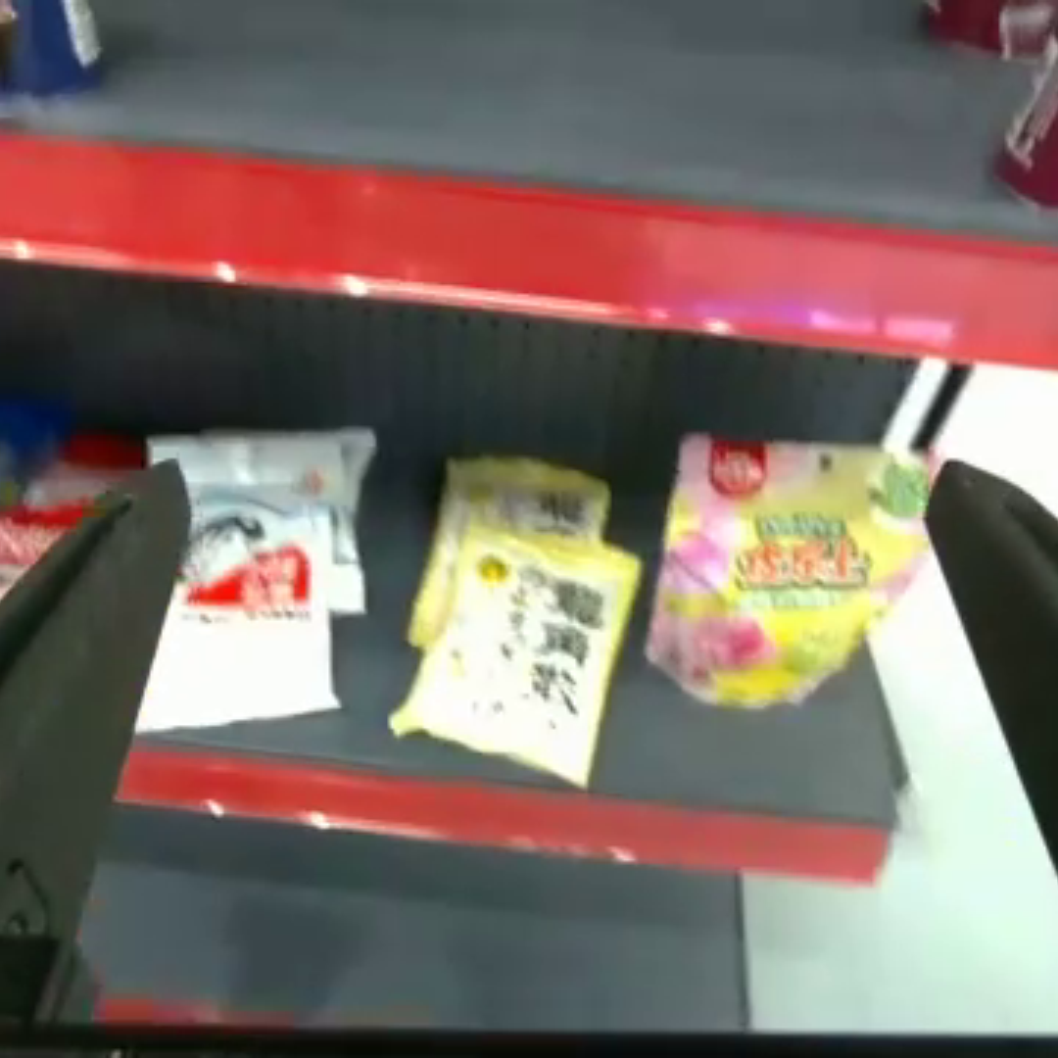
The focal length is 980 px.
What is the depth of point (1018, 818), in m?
1.280
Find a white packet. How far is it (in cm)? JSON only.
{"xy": [242, 650], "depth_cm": 66.6}
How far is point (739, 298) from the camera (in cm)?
32.7
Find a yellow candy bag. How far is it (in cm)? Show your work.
Location: (512, 686)
Edge pixels: (448, 625), (610, 670)
Apparent size = √((610 - 448)² + (670 - 625)²) = 168 px
Real size ≈ 11.7 cm
Depth = focal length × real size / apparent size = 980 × 11.7 / 168 = 68.2 cm
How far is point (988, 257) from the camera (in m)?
0.317
